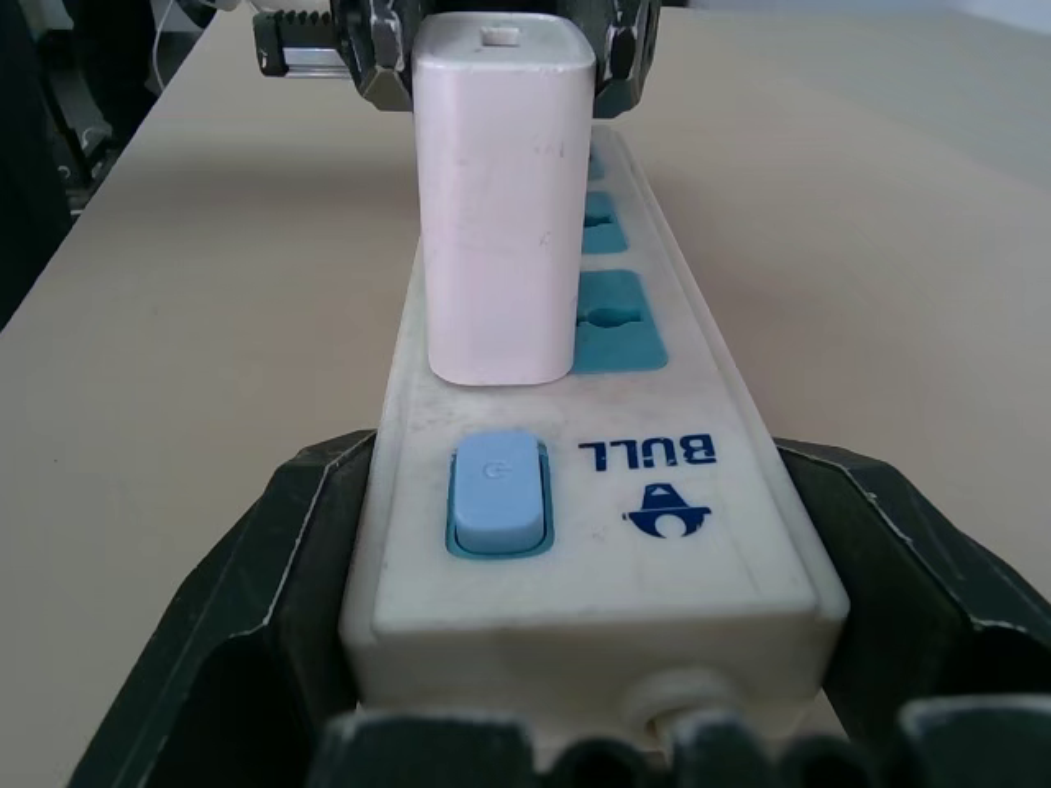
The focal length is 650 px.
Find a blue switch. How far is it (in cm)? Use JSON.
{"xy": [495, 490], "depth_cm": 7.7}
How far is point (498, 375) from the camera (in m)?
0.095
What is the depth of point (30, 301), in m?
0.181
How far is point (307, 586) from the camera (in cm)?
6.4
